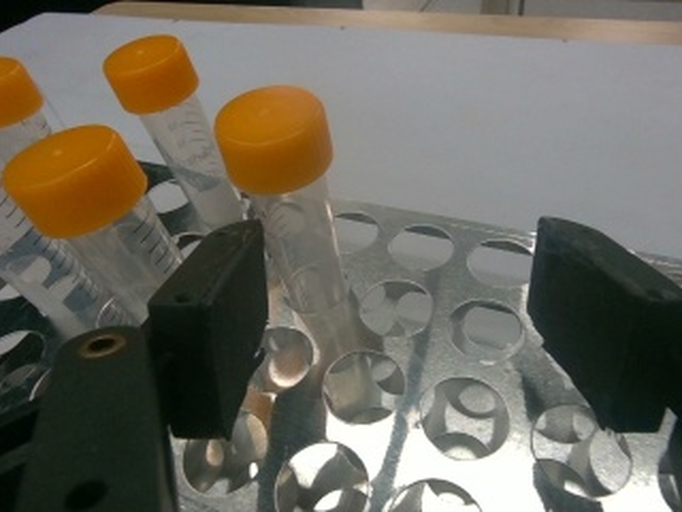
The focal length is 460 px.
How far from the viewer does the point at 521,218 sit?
0.240 metres

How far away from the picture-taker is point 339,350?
115 millimetres

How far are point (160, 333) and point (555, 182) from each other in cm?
24.4

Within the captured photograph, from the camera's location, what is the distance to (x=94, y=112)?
0.388 m

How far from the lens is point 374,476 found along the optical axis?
0.094 metres

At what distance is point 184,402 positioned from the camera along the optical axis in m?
0.072

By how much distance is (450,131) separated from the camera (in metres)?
0.304

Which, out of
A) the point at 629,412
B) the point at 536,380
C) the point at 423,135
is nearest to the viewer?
the point at 629,412

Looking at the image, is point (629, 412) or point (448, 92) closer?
point (629, 412)

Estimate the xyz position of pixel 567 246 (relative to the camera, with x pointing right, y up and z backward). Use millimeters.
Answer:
(40, 2, -79)

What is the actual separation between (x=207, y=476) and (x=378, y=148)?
9.64 inches

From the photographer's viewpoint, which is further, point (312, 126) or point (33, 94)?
point (33, 94)

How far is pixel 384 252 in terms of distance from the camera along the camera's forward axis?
0.448ft

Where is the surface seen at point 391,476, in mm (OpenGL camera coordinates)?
(10, -45, -94)

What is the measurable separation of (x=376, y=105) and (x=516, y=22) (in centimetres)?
23.3

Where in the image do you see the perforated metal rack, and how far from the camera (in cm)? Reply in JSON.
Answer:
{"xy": [469, 417], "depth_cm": 10.0}

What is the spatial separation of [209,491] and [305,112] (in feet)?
0.249

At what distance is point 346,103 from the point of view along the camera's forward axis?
34.5cm
